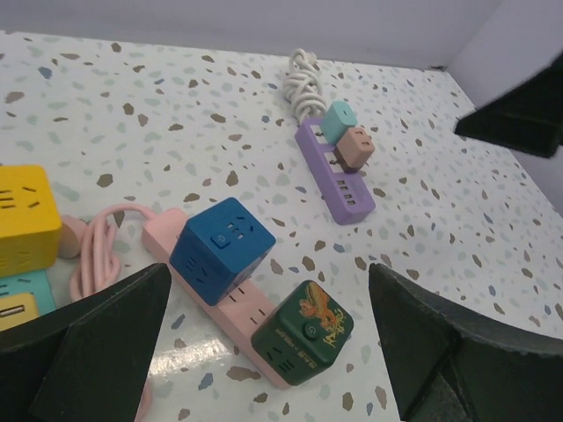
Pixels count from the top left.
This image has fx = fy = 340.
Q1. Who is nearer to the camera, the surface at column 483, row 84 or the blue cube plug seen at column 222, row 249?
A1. Between the surface at column 483, row 84 and the blue cube plug seen at column 222, row 249, the one closer to the camera is the blue cube plug seen at column 222, row 249.

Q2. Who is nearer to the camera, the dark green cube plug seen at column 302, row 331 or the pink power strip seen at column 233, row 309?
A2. Between the dark green cube plug seen at column 302, row 331 and the pink power strip seen at column 233, row 309, the one closer to the camera is the dark green cube plug.

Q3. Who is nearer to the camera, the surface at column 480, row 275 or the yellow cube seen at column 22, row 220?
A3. Between the surface at column 480, row 275 and the yellow cube seen at column 22, row 220, the one closer to the camera is the yellow cube seen at column 22, row 220.

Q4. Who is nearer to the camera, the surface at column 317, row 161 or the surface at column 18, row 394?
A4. Between the surface at column 317, row 161 and the surface at column 18, row 394, the one closer to the camera is the surface at column 18, row 394.

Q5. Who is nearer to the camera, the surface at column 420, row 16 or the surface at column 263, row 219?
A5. Between the surface at column 420, row 16 and the surface at column 263, row 219, the one closer to the camera is the surface at column 263, row 219.

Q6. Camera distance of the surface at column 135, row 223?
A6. The image puts the surface at column 135, row 223 at a depth of 0.349 m.

